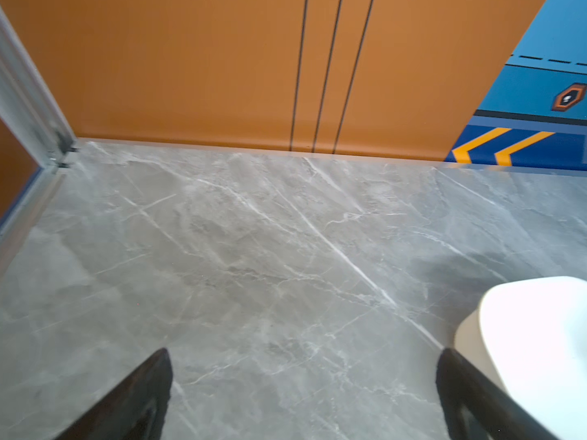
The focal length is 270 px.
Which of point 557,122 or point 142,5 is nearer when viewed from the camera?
point 142,5

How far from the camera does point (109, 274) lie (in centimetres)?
29.0

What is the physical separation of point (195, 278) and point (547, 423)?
0.356 meters

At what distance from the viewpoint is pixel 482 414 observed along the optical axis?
7.4cm

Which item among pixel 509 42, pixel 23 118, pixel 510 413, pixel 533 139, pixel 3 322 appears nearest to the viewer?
pixel 510 413

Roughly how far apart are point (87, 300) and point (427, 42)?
46.6 centimetres

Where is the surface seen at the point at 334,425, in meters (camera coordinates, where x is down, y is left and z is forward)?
(0.160, -0.035, 0.234)

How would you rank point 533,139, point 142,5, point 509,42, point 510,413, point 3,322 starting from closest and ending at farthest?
point 510,413
point 3,322
point 142,5
point 509,42
point 533,139

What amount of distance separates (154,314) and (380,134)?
38.5cm

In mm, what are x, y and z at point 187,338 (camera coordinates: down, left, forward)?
(102, 97, 263)

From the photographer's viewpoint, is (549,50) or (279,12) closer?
(279,12)

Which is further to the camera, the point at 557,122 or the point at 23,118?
the point at 557,122

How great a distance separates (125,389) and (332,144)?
1.379ft

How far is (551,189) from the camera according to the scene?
0.435m

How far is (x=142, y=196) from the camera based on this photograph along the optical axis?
0.349 metres

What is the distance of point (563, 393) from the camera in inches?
10.15

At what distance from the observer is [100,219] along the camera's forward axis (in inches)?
12.81

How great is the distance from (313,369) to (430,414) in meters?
0.109

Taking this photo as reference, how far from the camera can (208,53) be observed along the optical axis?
34.0 cm

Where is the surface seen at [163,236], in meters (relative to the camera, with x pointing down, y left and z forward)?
(0.017, 0.146, 0.320)

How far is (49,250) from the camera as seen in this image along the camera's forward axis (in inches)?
11.78

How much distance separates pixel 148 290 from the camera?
11.22 inches

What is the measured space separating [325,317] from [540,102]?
45.0 cm
